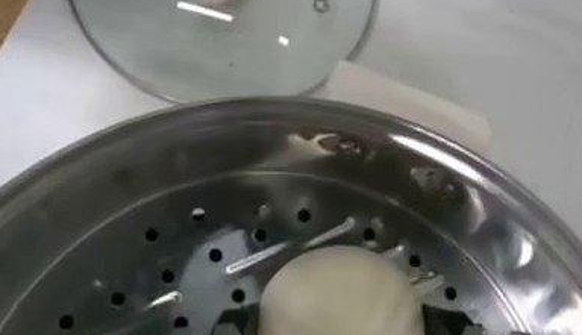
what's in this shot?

A pale, rounded object is over a shiny metal pan with a perforated floor, with a clear glass lid lying on a white surface behind it.

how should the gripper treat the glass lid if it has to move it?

Grip it gently and set it down flat so the glass doesn't chip or crack.

Which sits closer to the camera, point (276, 99) or point (570, 9), in this frame?

point (276, 99)

How far back from the lens is the baozi at (335, 297), in inches?

about 8.6 inches

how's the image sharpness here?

Somewhat soft and low-res

State how much farther from the camera point (85, 117) is than point (250, 232). In inches, please.

about 6.8 inches

What is the depth value of the steamer at (87, 273), in inches?

about 9.2 inches

